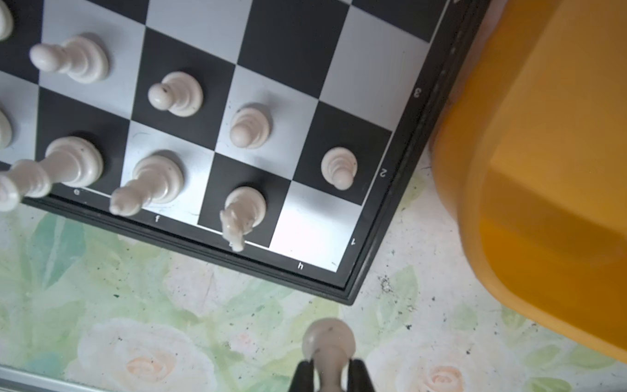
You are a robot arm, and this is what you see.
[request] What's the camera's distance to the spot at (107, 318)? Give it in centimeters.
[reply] I'd say 19.1 centimeters.
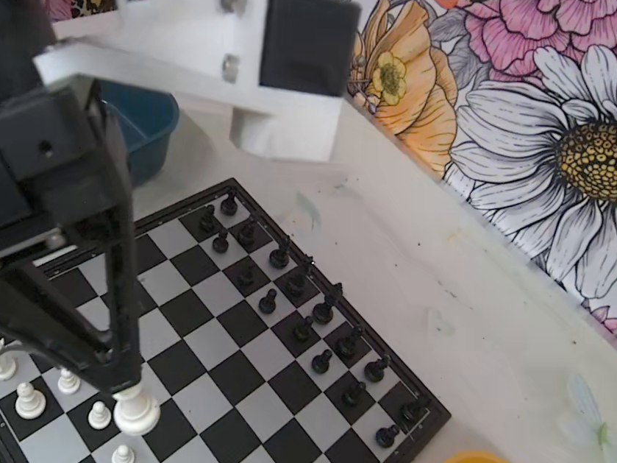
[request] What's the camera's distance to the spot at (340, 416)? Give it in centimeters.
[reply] I'd say 40.8 centimeters.
